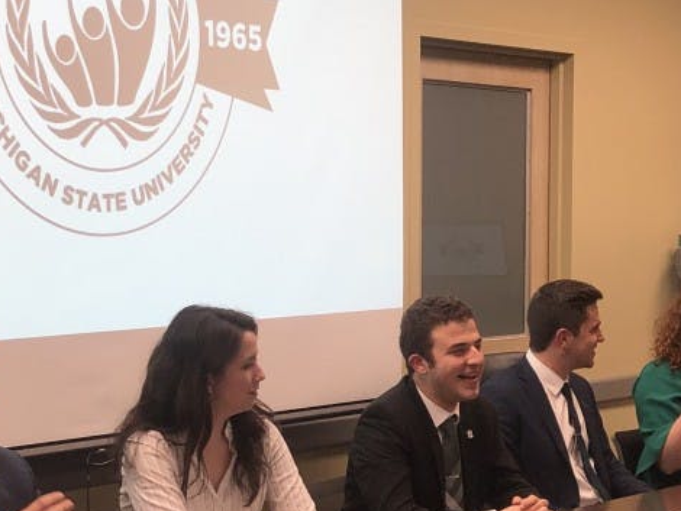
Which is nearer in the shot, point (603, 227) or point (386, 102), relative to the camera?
point (386, 102)

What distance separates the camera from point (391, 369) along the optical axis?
4874mm

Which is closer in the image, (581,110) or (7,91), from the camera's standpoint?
(7,91)

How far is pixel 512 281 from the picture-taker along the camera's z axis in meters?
5.66

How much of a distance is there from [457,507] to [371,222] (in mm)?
1541

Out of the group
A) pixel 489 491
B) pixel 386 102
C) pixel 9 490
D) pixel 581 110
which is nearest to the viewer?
pixel 9 490

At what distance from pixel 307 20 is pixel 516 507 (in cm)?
193

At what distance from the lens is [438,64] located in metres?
5.27

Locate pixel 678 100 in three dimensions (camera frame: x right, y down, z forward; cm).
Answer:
(139, -64, 617)

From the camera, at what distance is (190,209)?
13.9 feet

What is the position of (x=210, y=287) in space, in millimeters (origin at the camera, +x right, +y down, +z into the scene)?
(-362, 90, 4285)

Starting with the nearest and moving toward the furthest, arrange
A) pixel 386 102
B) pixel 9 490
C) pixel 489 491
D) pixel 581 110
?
pixel 9 490, pixel 489 491, pixel 386 102, pixel 581 110

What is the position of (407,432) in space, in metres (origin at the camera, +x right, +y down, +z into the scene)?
(0.15, 0.39, 3.29)

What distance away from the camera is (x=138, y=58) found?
4092mm

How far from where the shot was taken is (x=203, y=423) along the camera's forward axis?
3.01 meters

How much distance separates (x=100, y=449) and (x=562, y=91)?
2.52 metres

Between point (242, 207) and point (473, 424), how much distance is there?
1.15 metres

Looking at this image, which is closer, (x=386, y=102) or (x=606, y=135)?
(x=386, y=102)

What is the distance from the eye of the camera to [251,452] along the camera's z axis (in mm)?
3079

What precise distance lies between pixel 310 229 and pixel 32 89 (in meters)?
1.04

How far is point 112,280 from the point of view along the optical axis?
13.3 feet

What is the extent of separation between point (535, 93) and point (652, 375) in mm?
1783

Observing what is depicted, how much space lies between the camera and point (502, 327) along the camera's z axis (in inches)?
222
